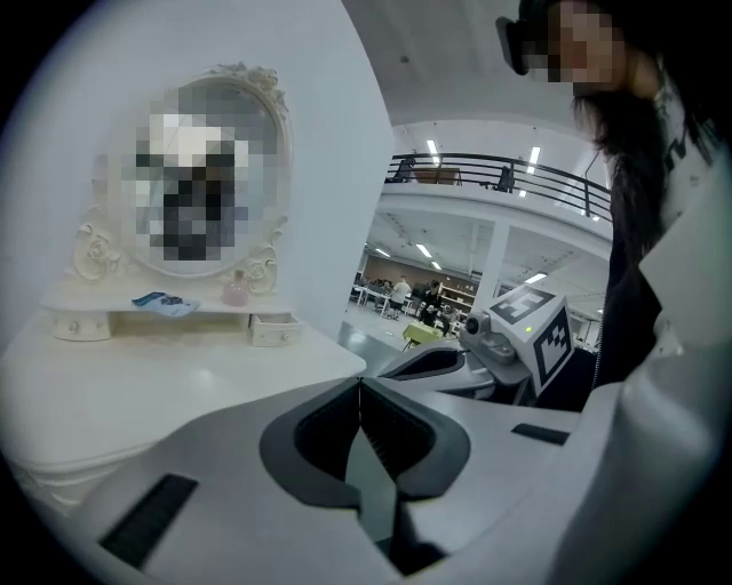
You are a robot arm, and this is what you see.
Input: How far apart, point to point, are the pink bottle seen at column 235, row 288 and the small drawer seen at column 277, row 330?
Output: Somewhere around 0.179 meters.
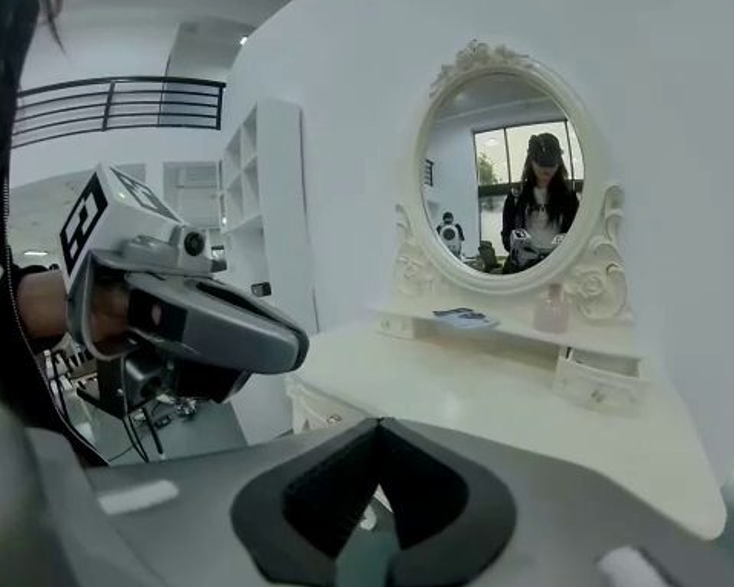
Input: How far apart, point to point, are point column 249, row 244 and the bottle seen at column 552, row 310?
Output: Somewhere around 1.869 meters.
